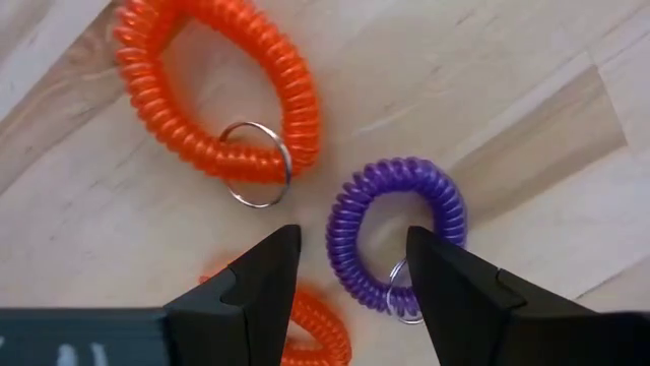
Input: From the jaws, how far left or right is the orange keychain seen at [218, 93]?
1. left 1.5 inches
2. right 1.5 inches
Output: 1.
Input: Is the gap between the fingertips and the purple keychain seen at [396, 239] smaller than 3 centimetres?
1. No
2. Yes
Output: 2.
